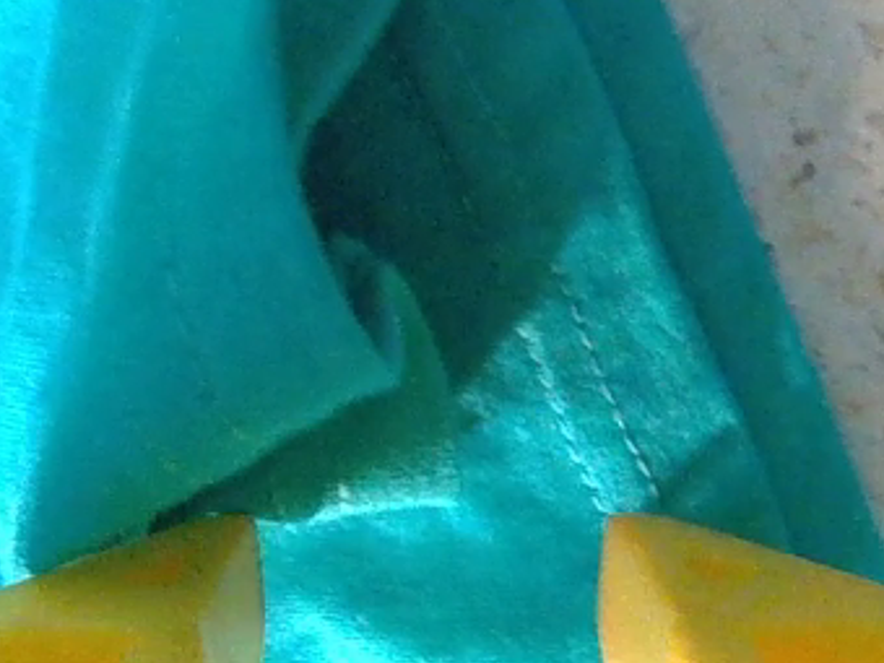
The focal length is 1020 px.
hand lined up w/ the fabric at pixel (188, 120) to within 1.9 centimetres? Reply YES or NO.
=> NO
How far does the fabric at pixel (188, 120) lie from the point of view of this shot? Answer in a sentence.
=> From the lens, the fabric at pixel (188, 120) is about 9 centimetres away.
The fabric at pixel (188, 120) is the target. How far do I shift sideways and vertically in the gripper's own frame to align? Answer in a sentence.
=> The sideways and vertical offset from the gripper's axis to the fabric at pixel (188, 120) is 2 centimetres left and 4 centimetres up.
